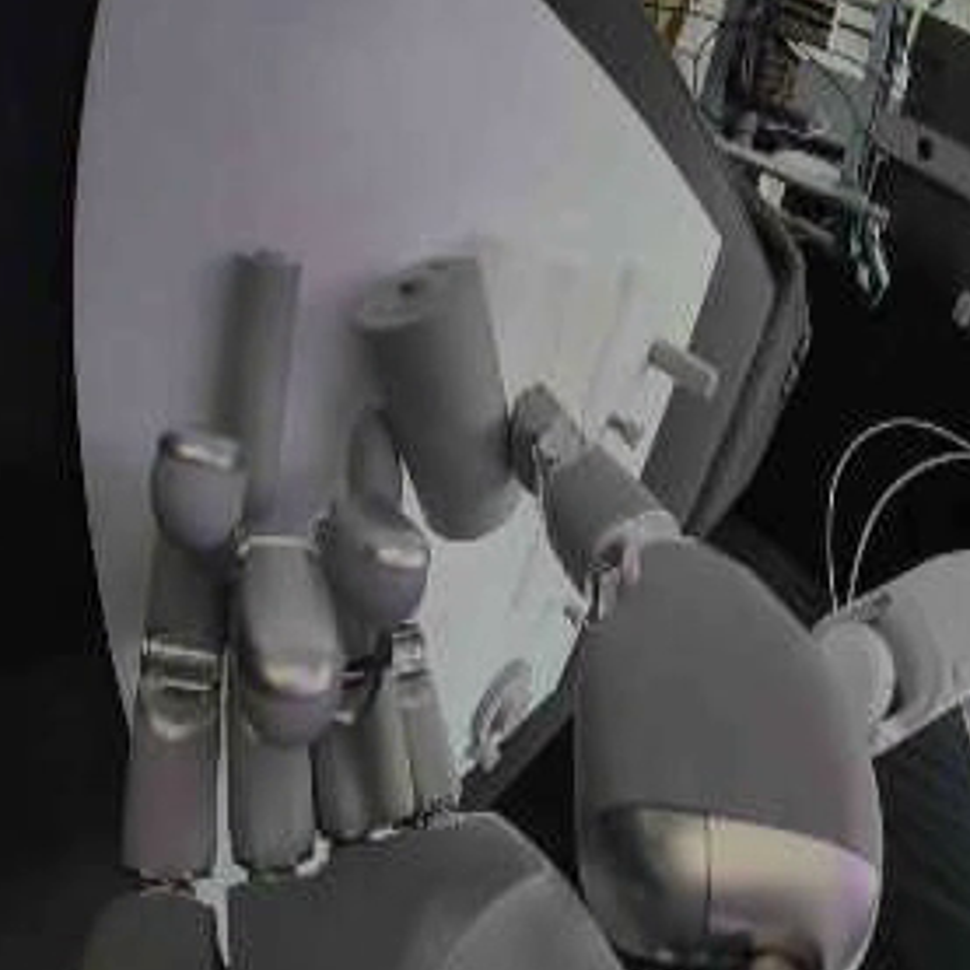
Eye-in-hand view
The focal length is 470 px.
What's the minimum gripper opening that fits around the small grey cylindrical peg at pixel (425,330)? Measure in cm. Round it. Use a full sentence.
To grasp the small grey cylindrical peg at pixel (425,330), the gripper must open about 3 centimeters.
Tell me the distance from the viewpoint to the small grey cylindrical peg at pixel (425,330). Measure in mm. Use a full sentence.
In camera coordinates, the small grey cylindrical peg at pixel (425,330) has a depth of 103 millimeters.
